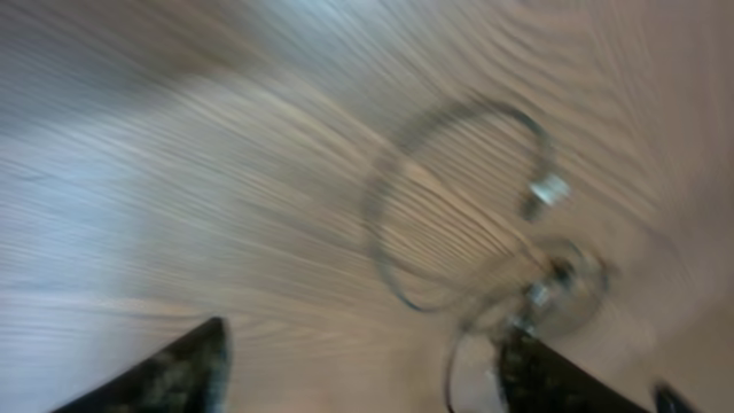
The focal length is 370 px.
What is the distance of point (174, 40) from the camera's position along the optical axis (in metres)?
0.144

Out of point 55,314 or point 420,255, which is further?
point 420,255

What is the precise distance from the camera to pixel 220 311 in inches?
9.92

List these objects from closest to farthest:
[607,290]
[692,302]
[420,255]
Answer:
[420,255] < [607,290] < [692,302]

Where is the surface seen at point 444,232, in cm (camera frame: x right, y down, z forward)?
(5.9, 2.0, 29.1)

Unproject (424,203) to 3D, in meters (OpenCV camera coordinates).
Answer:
(0.040, -0.002, 0.261)

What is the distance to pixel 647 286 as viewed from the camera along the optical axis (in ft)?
1.928

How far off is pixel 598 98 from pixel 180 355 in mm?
292

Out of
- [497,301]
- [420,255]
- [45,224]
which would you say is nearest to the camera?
[45,224]

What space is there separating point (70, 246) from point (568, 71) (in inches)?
11.64

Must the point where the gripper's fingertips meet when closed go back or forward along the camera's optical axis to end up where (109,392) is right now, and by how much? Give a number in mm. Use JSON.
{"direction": "back", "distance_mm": 38}

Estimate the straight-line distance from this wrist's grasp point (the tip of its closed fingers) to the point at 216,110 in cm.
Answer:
12.5

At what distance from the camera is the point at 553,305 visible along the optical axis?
1.589 feet

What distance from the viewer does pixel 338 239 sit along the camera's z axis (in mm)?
251

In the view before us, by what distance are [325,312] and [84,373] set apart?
0.164 m

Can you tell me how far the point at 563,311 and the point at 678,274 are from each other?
26.4cm

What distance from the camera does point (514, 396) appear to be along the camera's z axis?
0.086 meters

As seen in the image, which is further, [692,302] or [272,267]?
[692,302]

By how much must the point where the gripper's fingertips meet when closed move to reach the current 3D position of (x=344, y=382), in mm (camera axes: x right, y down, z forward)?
(-24, 154, 301)

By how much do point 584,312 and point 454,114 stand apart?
473 mm

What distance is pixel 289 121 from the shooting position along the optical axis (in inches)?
7.22

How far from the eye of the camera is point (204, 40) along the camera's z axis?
147mm

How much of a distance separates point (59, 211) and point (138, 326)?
97 mm

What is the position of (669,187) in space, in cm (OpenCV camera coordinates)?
(32.1, -2.1, 39.3)

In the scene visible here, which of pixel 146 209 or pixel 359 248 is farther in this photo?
pixel 359 248

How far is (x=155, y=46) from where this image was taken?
0.467 feet

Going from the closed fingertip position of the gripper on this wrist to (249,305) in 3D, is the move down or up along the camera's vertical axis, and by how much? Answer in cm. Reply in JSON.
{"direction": "down", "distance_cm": 3.5}
